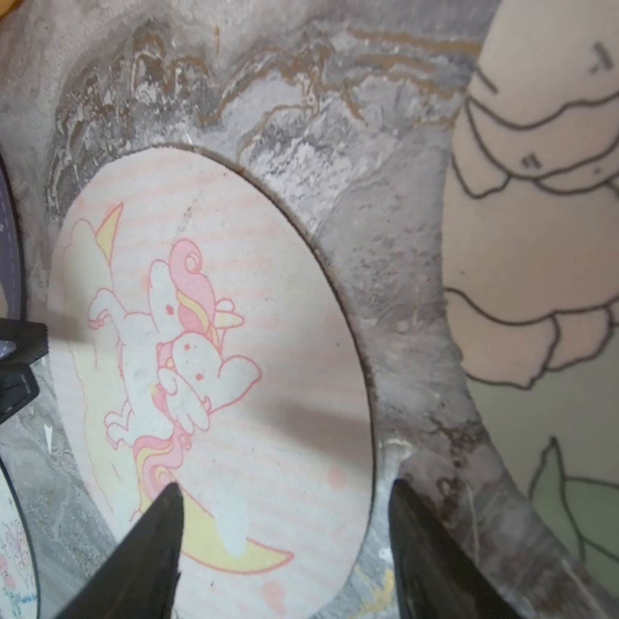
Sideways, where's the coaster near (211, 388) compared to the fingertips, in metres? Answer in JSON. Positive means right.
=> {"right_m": -0.032}
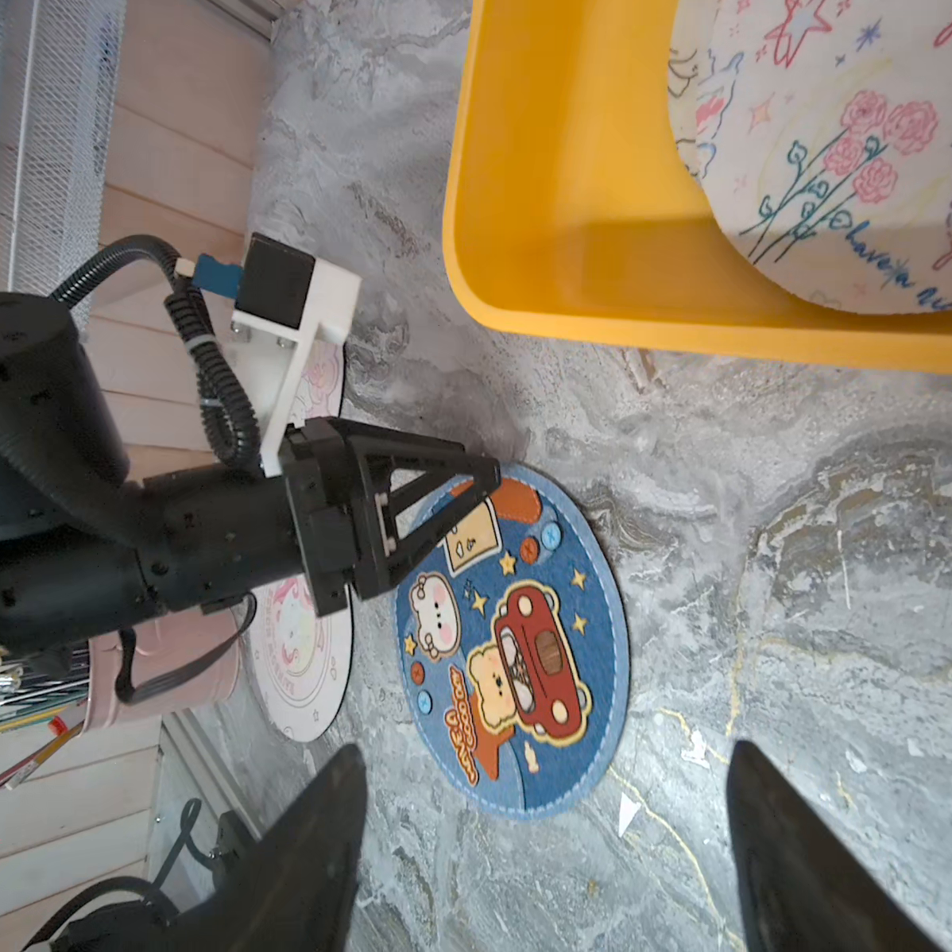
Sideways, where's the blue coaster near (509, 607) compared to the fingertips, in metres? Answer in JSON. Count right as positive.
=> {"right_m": -0.028}
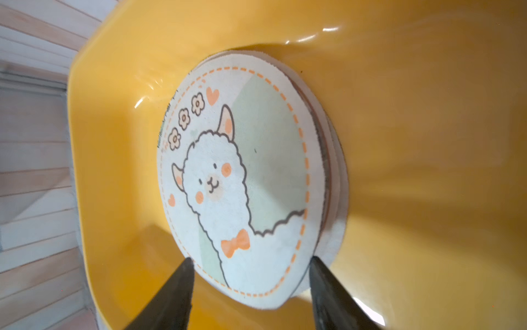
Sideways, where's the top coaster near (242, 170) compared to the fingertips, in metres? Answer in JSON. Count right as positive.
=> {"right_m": -0.010}
